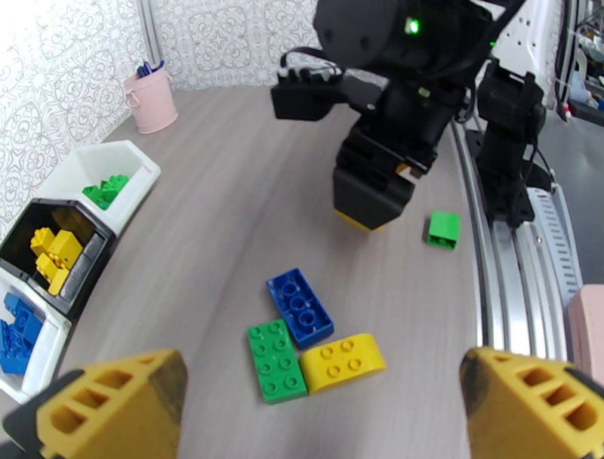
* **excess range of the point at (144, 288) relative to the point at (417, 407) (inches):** 3.6
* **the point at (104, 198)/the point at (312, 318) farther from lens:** point at (104, 198)
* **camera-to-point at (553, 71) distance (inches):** 19.1
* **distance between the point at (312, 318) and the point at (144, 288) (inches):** 7.3
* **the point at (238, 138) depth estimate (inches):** 18.9
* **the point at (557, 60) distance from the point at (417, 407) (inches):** 28.6
